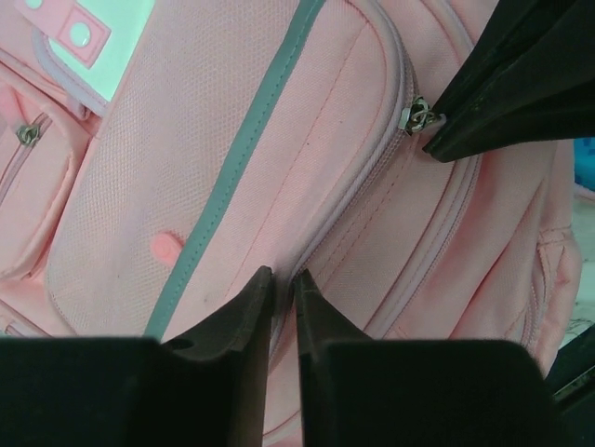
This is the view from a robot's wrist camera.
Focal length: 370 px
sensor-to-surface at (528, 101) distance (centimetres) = 9.3
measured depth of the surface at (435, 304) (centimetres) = 15.5
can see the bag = yep
